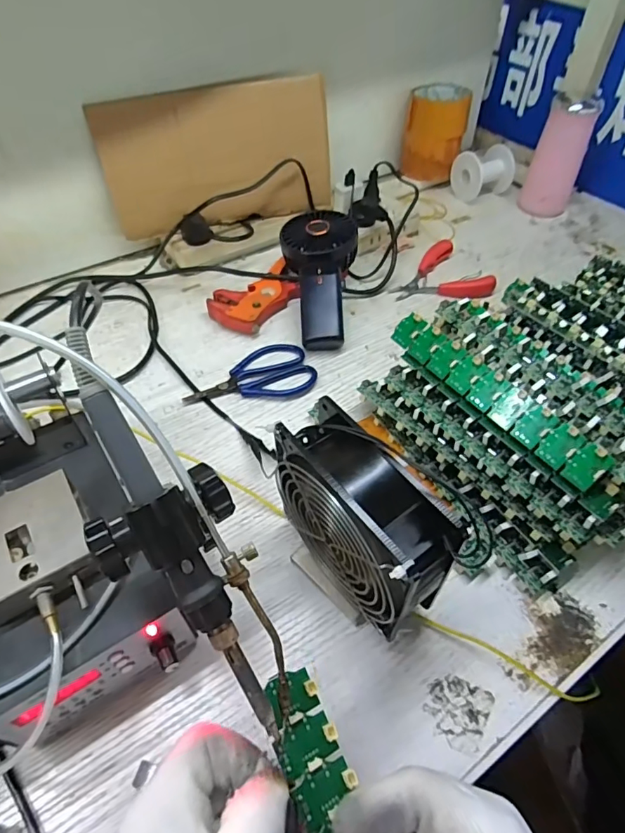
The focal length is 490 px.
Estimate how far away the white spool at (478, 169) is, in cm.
71.2
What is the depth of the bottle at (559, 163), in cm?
66.2
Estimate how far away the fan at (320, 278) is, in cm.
54.3
